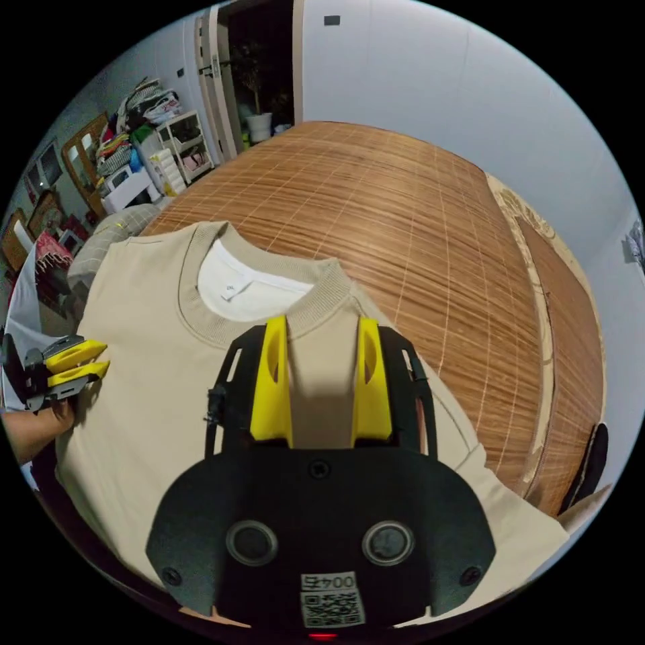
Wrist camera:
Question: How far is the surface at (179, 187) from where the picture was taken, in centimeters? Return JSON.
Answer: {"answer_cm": 135.0}

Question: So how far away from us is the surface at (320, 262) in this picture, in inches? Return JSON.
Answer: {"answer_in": 7.8}

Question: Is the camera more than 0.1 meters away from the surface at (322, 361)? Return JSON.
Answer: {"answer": true}

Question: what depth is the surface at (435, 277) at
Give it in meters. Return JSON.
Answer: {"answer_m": 0.223}

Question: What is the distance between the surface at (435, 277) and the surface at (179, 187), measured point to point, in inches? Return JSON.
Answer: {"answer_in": 100.2}

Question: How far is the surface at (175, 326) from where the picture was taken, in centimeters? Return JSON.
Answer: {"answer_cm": 18.6}

